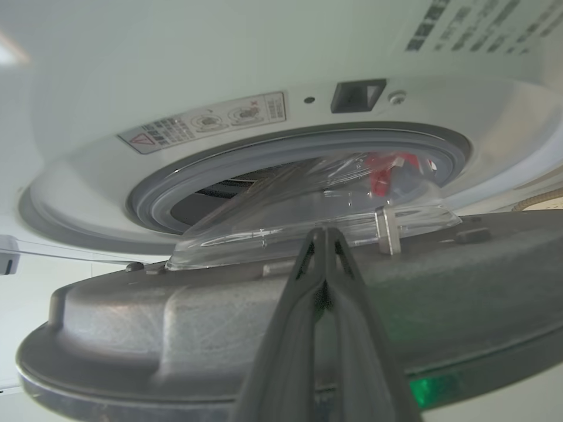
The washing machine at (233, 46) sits 0.088 m from the camera.
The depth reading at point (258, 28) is 0.083 m.
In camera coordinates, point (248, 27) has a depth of 0.083 m.
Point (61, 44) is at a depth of 0.086 m.
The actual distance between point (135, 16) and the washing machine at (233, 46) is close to 0.024 m.
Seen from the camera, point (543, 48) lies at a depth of 0.087 m.
